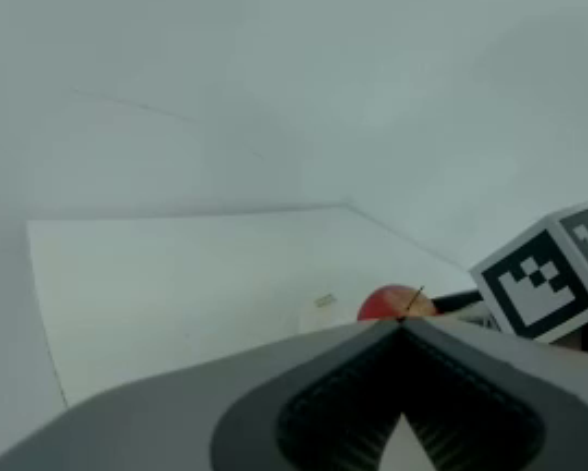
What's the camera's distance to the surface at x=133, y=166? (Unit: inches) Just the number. 17.5
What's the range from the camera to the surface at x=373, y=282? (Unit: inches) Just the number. 18.5
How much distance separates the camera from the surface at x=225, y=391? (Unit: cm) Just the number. 8.1
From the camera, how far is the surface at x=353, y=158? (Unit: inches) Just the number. 28.6
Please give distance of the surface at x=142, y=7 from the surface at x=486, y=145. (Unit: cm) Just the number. 59.6
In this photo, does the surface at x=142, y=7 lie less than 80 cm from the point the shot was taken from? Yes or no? yes
